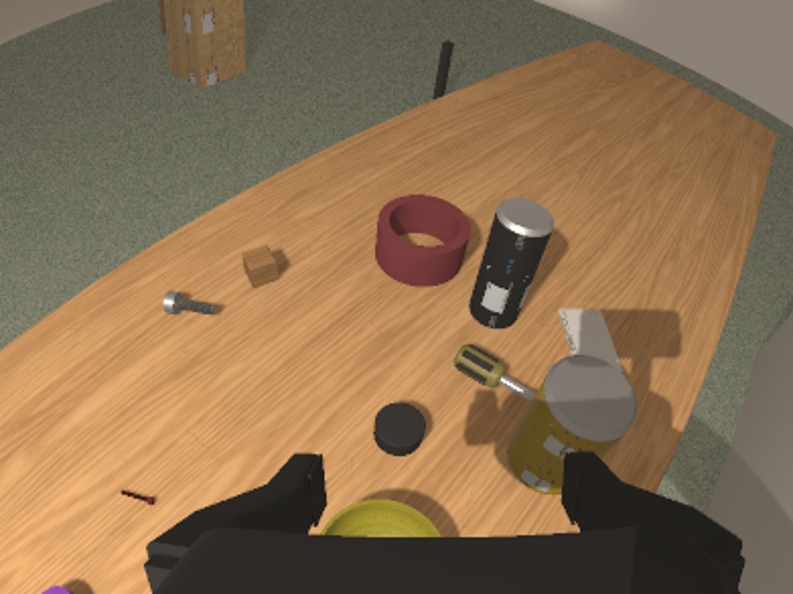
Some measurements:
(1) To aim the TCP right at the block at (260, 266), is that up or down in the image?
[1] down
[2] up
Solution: 2
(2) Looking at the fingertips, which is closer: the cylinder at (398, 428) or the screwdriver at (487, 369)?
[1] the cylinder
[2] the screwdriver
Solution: 1
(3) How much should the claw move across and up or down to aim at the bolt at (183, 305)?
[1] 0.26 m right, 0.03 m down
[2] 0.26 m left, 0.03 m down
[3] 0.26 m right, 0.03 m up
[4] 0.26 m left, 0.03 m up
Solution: 4
